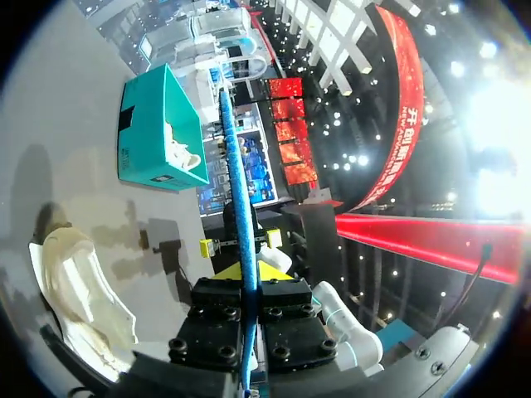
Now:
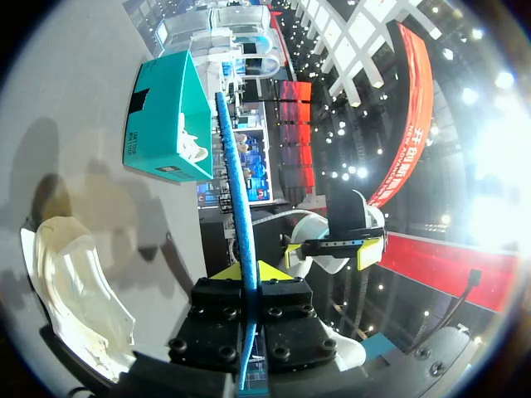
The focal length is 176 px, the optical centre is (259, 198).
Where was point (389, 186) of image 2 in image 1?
[391, 170]
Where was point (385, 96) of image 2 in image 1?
[375, 81]
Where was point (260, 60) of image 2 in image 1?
[247, 61]
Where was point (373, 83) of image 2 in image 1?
[362, 69]
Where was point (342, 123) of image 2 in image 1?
[336, 114]
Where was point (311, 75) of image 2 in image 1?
[299, 69]
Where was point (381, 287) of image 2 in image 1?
[395, 273]
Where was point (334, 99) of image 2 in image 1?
[326, 91]
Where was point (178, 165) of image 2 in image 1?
[171, 173]
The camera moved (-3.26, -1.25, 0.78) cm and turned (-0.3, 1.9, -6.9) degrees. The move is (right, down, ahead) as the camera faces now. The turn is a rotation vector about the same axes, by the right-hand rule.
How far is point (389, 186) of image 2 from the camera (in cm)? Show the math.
Same point in image 1: (391, 170)
Lens distortion: too large to triangulate
Estimated depth ≈ 358.9 cm
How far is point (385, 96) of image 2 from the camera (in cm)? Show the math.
Same point in image 1: (375, 81)
Lens distortion: too large to triangulate
Estimated depth ≈ 335.8 cm
